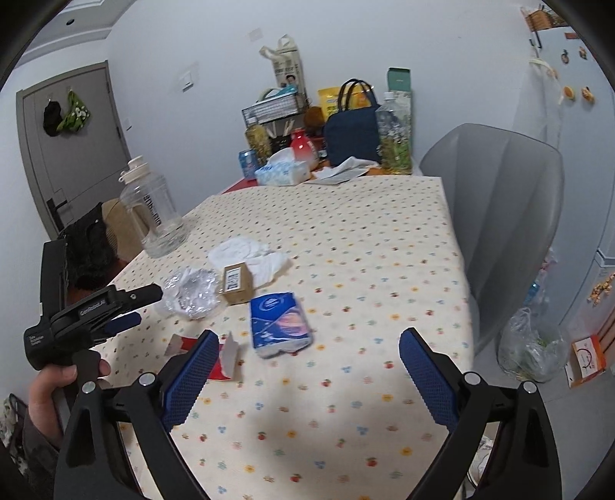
### To decrease the gap between the bottle seen at (153,215) and the blue tissue pack by moving only the bottle seen at (153,215), do I sweep it left or right in the image?
right

### Suppose the robot is aiming for the blue tissue pack but is positioned above the bottle seen at (153,215) by mistake. To fix this, should it move right or left?
right

### In pixel coordinates with the origin at the top-left and y increasing downward, which has the larger y value: the blue tissue pack or the bottle seen at (153,215)?
the blue tissue pack

### If the red wrapper and the bottle seen at (153,215) were towed in a line straight toward the camera, would the bottle seen at (153,215) be in front?
no

